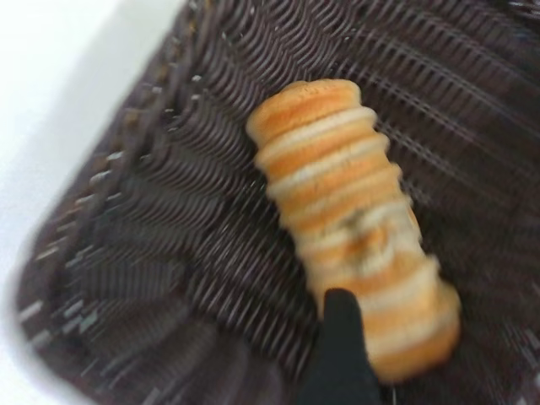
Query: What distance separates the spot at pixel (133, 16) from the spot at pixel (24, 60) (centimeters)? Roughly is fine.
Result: 7
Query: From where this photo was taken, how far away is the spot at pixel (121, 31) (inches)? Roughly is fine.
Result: 13
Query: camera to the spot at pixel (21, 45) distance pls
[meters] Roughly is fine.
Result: 0.32
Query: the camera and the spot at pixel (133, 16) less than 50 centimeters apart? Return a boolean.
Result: true
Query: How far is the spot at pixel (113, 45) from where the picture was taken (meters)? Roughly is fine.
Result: 0.32
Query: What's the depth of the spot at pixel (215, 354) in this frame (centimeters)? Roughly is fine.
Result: 28
